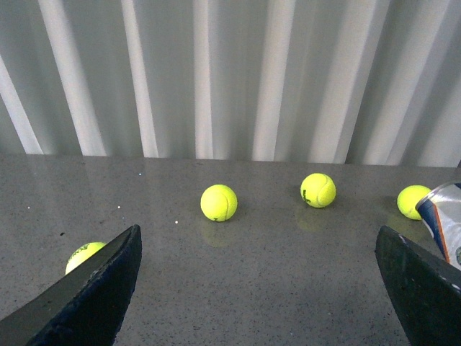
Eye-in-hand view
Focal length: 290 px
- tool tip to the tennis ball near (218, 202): 40.3 cm
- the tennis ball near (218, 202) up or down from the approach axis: down
